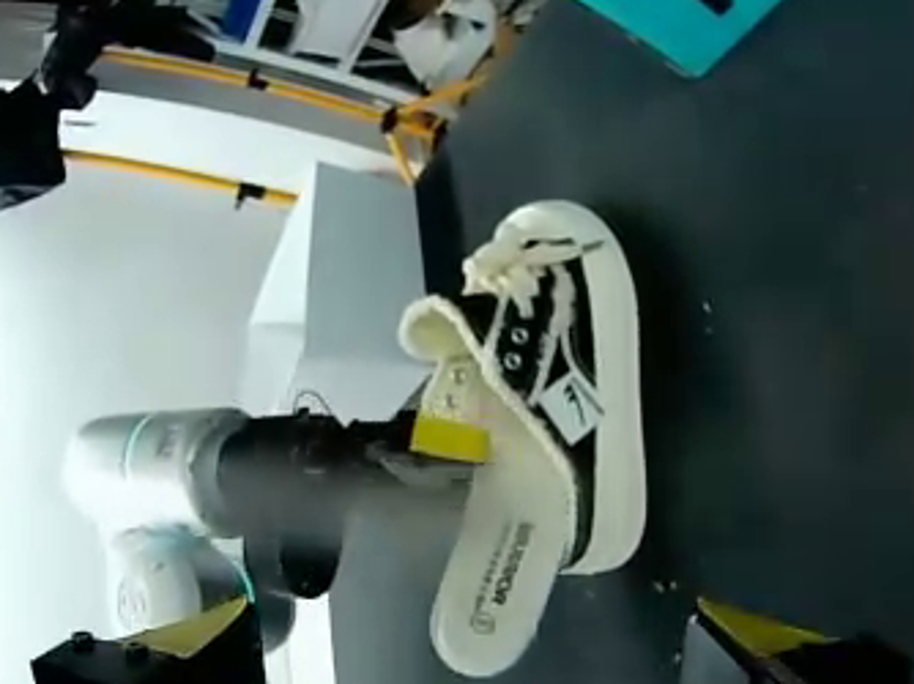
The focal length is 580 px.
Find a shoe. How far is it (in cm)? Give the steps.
Position in the image: (543, 316)
Endpoints: (480, 250), (645, 485)
Size in pixels = √((645 − 480)² + (485 − 250)²) = 287 px
Real size ≈ 17.5 cm
Depth = focal length × real size / size in pixels = 580 × 17.5 / 287 = 35.4 cm
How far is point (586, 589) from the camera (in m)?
0.363
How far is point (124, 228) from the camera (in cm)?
173.5
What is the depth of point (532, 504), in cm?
30.7
